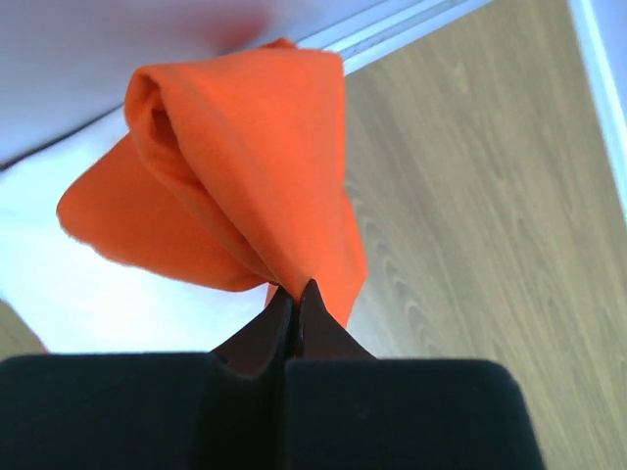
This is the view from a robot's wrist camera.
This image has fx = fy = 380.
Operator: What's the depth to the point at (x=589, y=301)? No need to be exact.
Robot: 20 in.
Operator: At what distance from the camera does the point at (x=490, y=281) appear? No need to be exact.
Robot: 18 in.
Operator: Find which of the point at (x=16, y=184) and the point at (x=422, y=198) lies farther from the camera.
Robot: The point at (x=422, y=198).
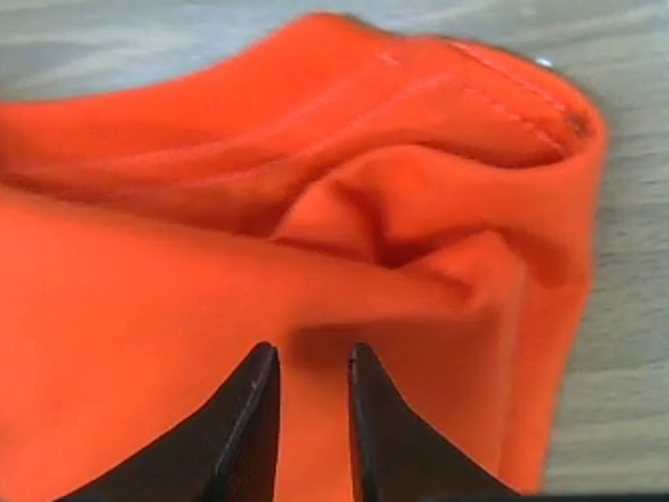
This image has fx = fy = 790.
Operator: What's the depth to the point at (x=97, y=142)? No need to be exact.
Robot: 8 in.
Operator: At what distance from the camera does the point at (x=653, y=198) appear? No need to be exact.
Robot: 7 in.
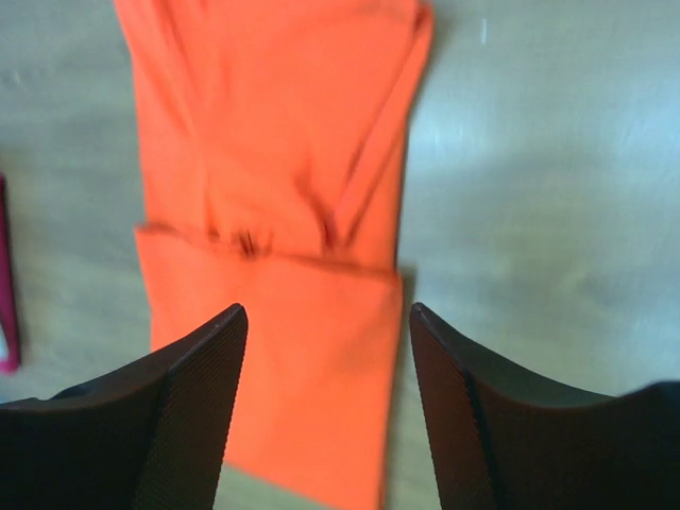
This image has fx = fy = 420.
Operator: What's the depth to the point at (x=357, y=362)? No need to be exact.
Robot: 10 in.
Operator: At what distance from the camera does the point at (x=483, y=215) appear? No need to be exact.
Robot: 8 in.
